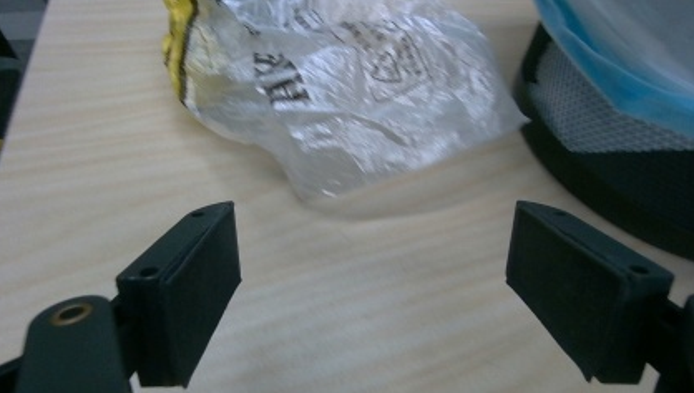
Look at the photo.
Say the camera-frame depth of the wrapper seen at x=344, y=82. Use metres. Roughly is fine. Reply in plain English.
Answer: 0.16 m or so.
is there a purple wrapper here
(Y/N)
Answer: N
